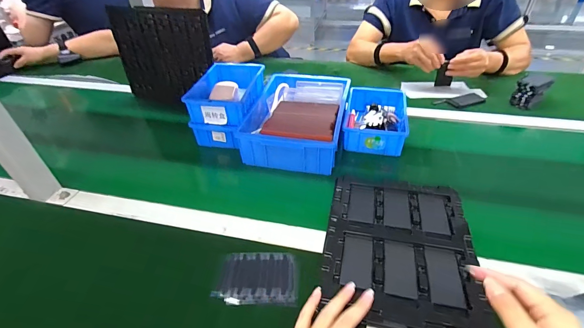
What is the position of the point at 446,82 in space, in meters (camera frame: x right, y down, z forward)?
(0.442, -0.234, 0.864)

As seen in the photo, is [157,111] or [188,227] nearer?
[188,227]

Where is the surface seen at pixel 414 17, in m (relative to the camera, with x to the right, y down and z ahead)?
(0.415, -0.498, 1.023)

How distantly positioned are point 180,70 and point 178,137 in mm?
237

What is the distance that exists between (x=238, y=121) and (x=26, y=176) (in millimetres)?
407

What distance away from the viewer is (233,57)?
105.8 cm

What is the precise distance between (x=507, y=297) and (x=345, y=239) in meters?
0.230

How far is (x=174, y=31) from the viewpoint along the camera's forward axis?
76.3 centimetres

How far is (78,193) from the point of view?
596mm

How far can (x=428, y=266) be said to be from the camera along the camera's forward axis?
0.433 m

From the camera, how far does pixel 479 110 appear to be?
77.6 centimetres

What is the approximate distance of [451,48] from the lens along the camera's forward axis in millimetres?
1027

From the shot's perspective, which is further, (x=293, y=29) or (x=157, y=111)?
(x=293, y=29)

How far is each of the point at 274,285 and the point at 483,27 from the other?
1050 mm

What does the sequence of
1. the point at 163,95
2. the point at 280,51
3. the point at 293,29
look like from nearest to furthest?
the point at 163,95 → the point at 293,29 → the point at 280,51

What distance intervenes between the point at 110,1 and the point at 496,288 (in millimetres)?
1946

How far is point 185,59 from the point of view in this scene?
2.625 ft

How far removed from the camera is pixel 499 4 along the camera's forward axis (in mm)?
911

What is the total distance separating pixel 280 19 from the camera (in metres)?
1.041

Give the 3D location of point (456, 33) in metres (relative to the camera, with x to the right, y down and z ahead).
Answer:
(0.543, -0.432, 0.996)

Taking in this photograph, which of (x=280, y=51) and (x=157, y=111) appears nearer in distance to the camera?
(x=157, y=111)

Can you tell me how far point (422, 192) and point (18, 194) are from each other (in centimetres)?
80.8

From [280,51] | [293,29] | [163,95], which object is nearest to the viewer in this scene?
[163,95]
